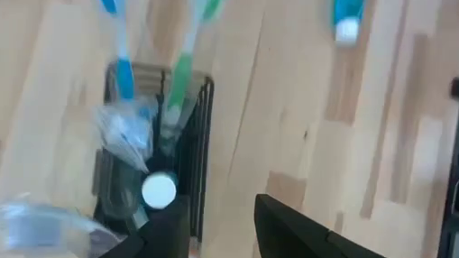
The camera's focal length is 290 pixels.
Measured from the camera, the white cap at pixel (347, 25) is 12.6 inches away.
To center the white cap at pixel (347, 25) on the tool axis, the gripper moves 6.1 inches right and 3.2 inches up.
